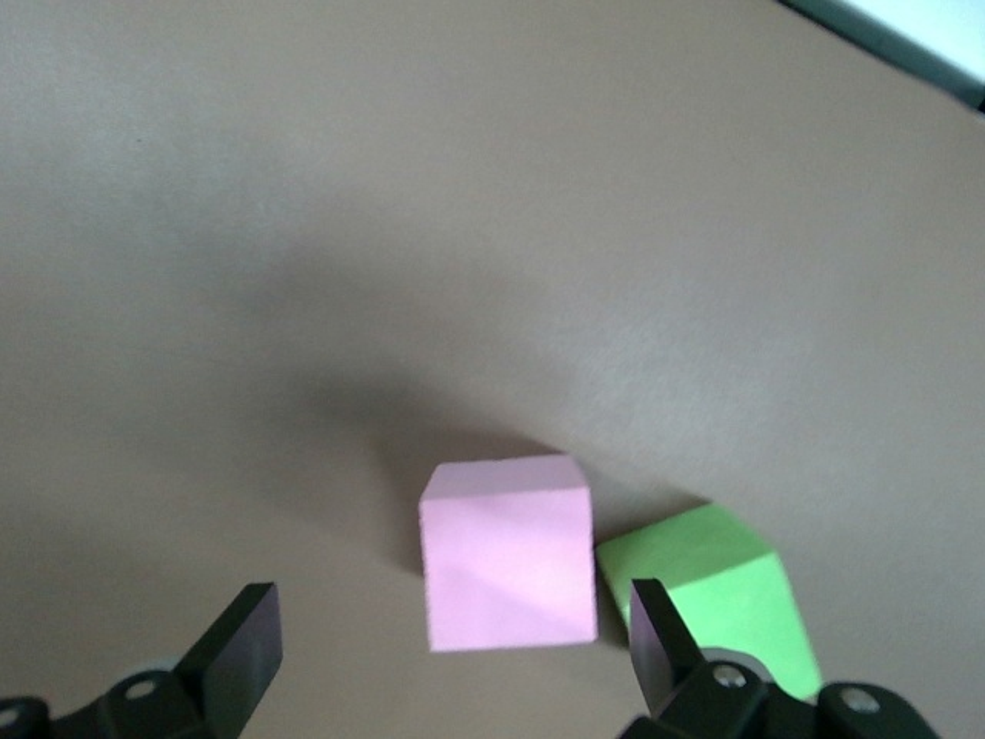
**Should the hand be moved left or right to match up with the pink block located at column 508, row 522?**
right

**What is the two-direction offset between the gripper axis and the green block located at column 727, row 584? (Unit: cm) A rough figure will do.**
right 10 centimeters and down 3 centimeters

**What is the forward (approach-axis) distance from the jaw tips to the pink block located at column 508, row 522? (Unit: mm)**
roughly 55 millimeters

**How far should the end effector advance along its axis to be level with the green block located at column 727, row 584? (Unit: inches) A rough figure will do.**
roughly 2 inches

